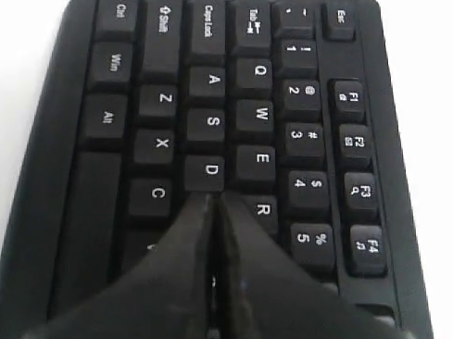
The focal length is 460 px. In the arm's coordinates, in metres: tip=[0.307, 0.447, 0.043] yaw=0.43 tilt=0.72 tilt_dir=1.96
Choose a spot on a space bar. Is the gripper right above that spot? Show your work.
Space bar: at (87, 228)
Where the gripper would land: (205, 263)
Gap right in the image: about -0.042 m
Gap up in the image: about 0.010 m
Image right, in the arm's axes = (cos(yaw), sin(yaw)) = (cos(0.43), sin(0.43)) = (0.909, 0.417)
Image up, in the arm's axes = (-sin(yaw), cos(yaw)) = (-0.417, 0.909)
Move = gap right * image right + gap up * image up = -0.042 * (0.909, 0.417) + 0.010 * (-0.417, 0.909) = (-0.042, -0.008) m
New position = tip + move = (0.307, 0.447) + (-0.042, -0.008) = (0.265, 0.439) m
Distance to move = sqrt((-0.042)^2 + (-0.008)^2) = 0.043 m
Lined up (within 0.02 m)? 0.043 >= 0.02, so no
